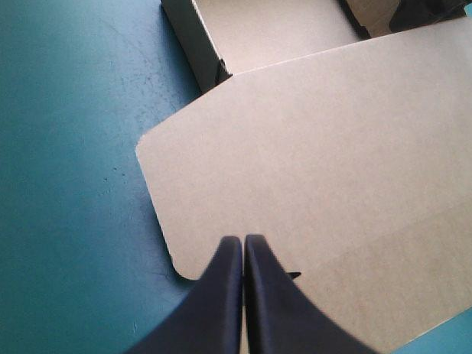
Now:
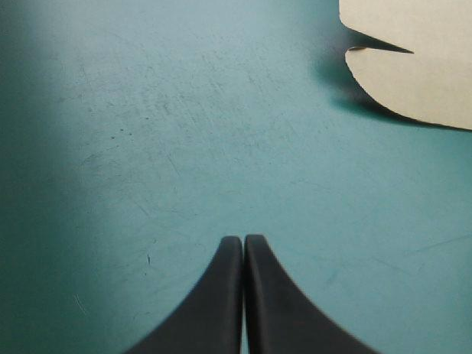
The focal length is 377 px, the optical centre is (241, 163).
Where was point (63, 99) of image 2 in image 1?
[53, 128]
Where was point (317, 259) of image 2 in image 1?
hidden
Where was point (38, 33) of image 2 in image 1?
[25, 26]
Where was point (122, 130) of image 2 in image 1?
[113, 171]
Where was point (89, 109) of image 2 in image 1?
[81, 142]
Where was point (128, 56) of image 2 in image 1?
[124, 64]
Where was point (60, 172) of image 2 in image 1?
[51, 225]
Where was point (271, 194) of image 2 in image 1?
hidden
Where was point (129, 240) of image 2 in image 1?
[115, 309]
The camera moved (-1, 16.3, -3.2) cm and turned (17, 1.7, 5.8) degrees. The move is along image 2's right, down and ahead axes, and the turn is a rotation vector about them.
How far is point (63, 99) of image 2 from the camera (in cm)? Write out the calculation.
Match in image 1: (53, 128)
Lens distortion: small
Corrected for the turn = (53, 128) rotated by (-17, -1.7, -5.8) degrees = (37, 262)
Disparity in y = 262 - 99 = 163 px
Pixels from centre = 262 - 163 = 99 px
Depth = (focal length × move down - pixels from centre × move ahead) / disparity = (377 × 16.3 - 99 × (-3.2)) / 163 = (6145.1 - (-316.8)) / 163 = 6461.9 / 163 = 39.6 cm
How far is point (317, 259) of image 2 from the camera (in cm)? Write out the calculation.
Match in image 1: hidden, so can't triangulate
Depth ≈ 31.5 cm
